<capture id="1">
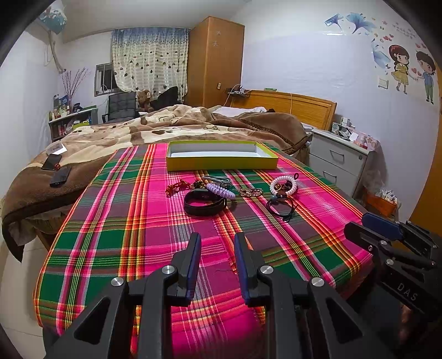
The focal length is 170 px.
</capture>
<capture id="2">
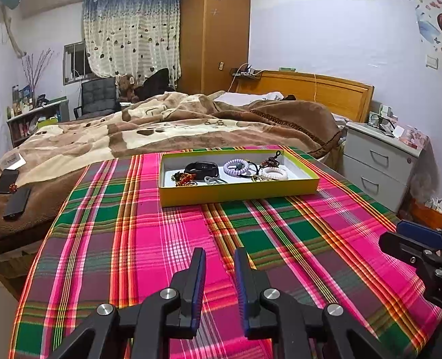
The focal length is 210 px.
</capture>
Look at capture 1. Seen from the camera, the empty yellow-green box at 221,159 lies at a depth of 38.5 centimeters.
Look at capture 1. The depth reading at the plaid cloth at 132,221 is 22.2 centimeters.
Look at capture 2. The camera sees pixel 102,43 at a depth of 185.9 centimeters.
